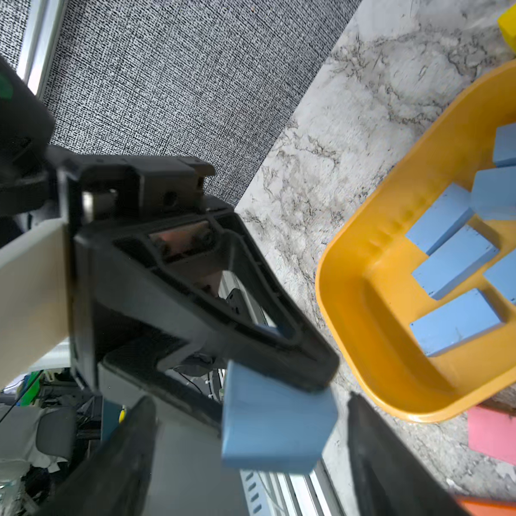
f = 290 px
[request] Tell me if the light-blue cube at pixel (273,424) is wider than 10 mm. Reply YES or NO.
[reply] YES.
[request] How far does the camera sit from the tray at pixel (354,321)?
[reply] 290 mm.
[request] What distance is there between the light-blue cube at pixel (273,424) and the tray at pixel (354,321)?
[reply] 227 mm.
